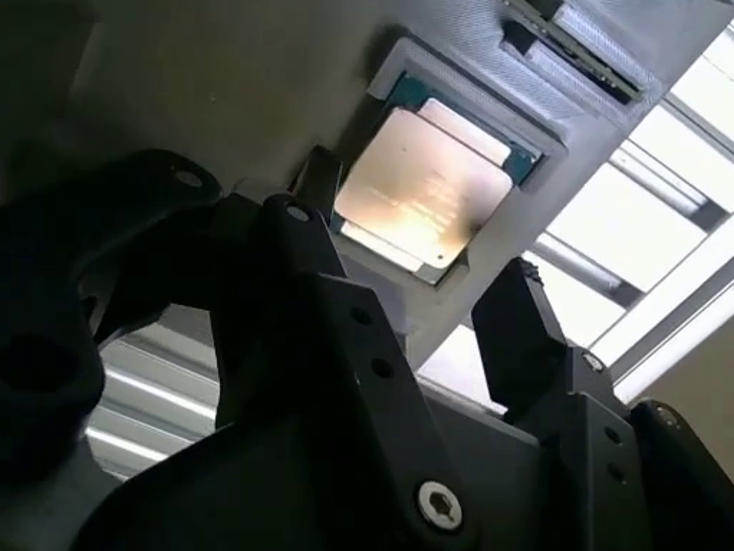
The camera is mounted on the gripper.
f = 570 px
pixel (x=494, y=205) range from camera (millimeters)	163
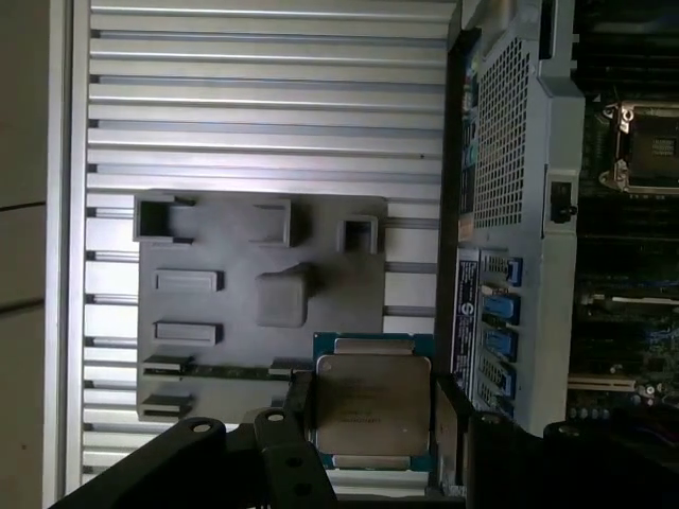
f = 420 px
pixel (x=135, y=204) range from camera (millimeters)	333
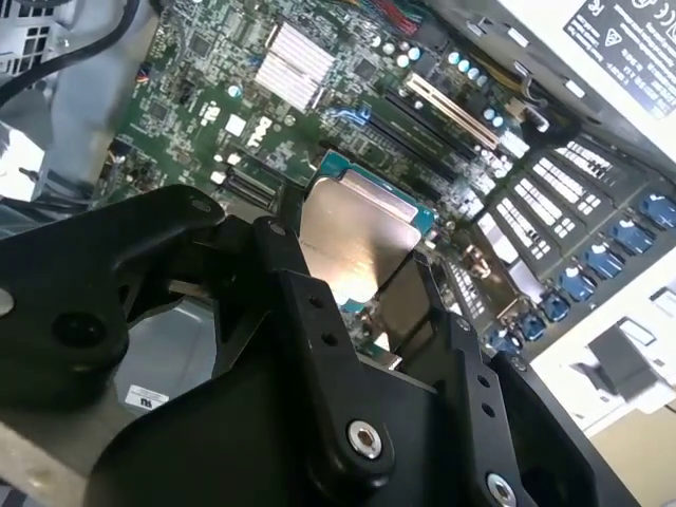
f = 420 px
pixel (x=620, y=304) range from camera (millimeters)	226
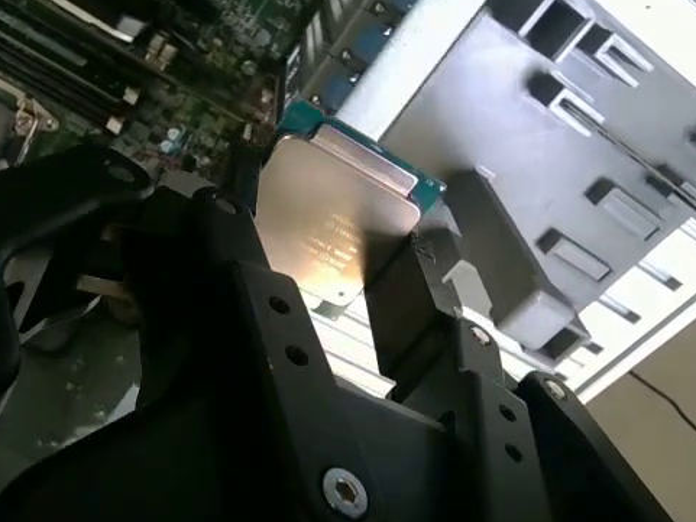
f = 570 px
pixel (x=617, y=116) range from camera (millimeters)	370
